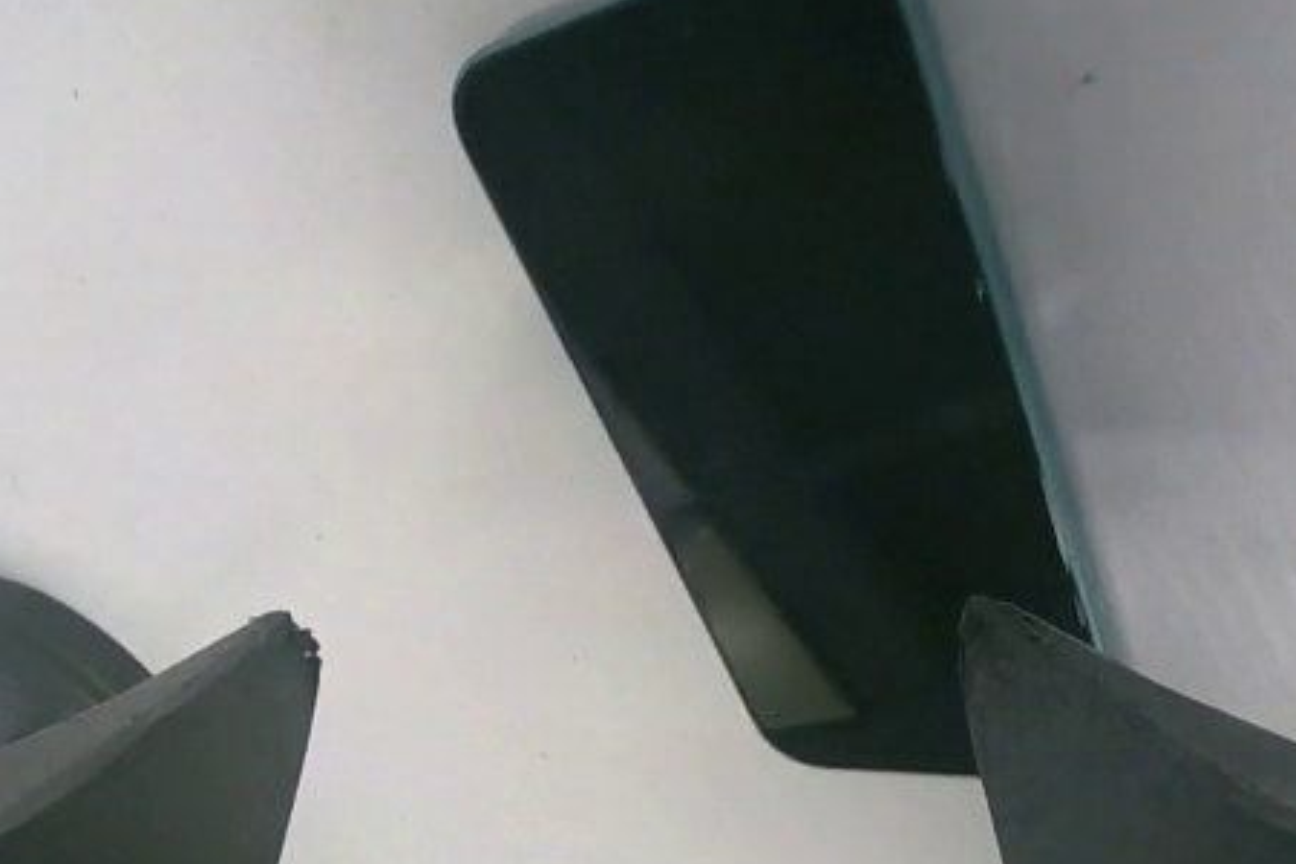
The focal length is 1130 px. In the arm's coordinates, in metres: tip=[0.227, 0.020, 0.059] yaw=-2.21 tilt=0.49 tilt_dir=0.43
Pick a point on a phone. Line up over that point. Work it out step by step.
Phone: pixel (776, 332)
Spot straight below the gripper: (754, 446)
Error right in the image ~ 0.002 m
Error up in the image ~ 0.022 m
Image right, in the arm's axes = (cos(yaw), sin(yaw)) = (cos(-2.21), sin(-2.21)) = (-0.597, -0.803)
Image up, in the arm's axes = (-sin(yaw), cos(yaw)) = (0.803, -0.597)
Move = error right * image right + error up * image up = 0.002 * (-0.597, -0.803) + 0.022 * (0.803, -0.597) = (0.016, -0.015) m
New position = tip + move = (0.227, 0.020) + (0.016, -0.015) = (0.243, 0.005) m
Distance to move = sqrt(0.016**2 + (-0.015)**2) = 0.022 m
Lined up before the move (within 0.02 m)? 0.022 >= 0.02, so no
